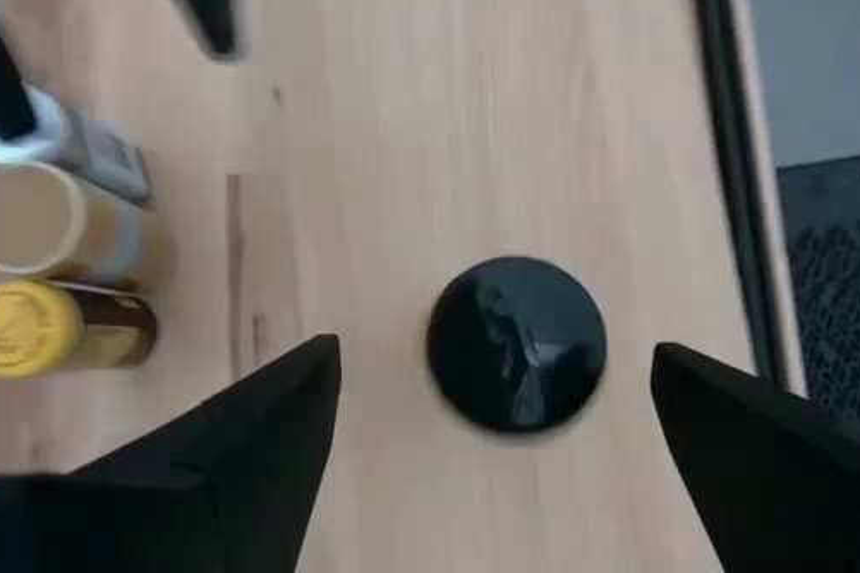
**How far must I translate sideways so my jaws align with the tan-lidded jar at x=50, y=229? Roughly is fine. Answer in a sentence.**
To line the gripper up with the tan-lidded jar at x=50, y=229, it needs to move 0.21m to the left.

**Are my fingertips within 0.14m of the yellow-lidded jar at x=42, y=326? (Y/N)**
N

**By how much should the gripper move forward to bring its tips level with the tan-lidded jar at x=50, y=229? Roughly is fine. Answer in a sentence.**
Counting only the direction the gripper points, the tan-lidded jar at x=50, y=229 is ahead of the jaw tips by 0.17m.

